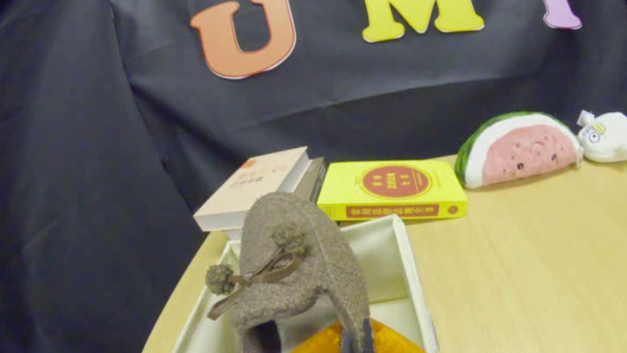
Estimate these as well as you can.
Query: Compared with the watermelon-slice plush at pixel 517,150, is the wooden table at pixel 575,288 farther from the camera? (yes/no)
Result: No.
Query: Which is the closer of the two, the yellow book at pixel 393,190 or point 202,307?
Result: Point 202,307.
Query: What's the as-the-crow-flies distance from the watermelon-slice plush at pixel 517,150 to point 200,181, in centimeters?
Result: Approximately 94.5 centimeters.
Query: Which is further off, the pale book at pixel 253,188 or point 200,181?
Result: Point 200,181.
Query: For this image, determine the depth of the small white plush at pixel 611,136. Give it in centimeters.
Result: Approximately 37.1 centimeters.
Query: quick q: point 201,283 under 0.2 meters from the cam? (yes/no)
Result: No.
